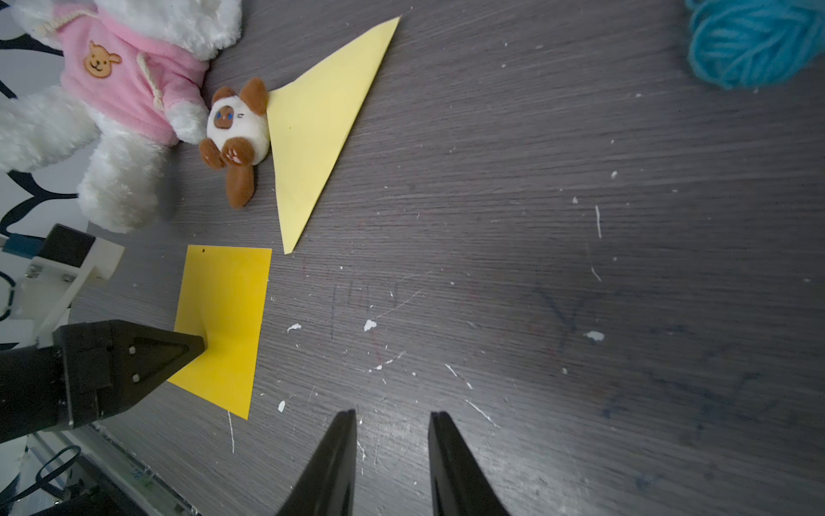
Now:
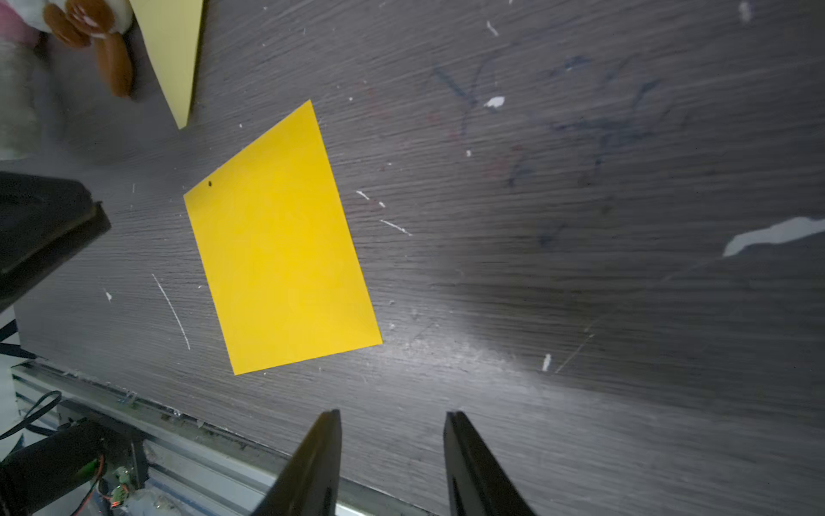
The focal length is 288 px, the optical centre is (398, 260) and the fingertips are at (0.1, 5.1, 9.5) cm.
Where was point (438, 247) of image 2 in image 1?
[523, 448]
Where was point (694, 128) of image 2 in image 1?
[801, 431]
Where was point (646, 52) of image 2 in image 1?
[747, 345]
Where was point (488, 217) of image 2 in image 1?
[581, 438]
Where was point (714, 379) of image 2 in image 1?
out of view
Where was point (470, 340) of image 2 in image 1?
out of view
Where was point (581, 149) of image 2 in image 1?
[682, 408]
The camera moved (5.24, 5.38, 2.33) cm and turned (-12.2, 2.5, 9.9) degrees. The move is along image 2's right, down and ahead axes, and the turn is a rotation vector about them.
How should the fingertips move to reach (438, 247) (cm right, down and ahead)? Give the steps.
In image 1: (523, 448)
Lens distortion: small, but non-square pixels can throw off triangulation
Depth by eye ≈ 15.2 cm
Right of the camera = (x - centre x) * depth / focal length = (438 - 398) * 15.2 / 288 = 2.1 cm
Down from the camera = (y - centre y) * depth / focal length = (247 - 260) * 15.2 / 288 = -0.7 cm
Offset = (right, down, depth) - fingertips = (2.1, -0.7, 15.2) - (0.1, 5.1, 9.5) = (2.0, -5.8, 5.7) cm
If I closed now, would that point be between the fingertips? no
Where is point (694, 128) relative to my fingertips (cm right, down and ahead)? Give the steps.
In image 1: (801, 431)
Lens distortion: small, but non-square pixels can throw off triangulation
Depth by eye ≈ 10.5 cm
Right of the camera ≈ 10.9 cm
Down from the camera ≈ -4.5 cm
Offset = (right, down, depth) - fingertips = (10.9, -4.5, 10.5) - (0.1, 5.1, 9.5) = (10.8, -9.6, 1.0) cm
If I closed now, would that point be between the fingertips? no
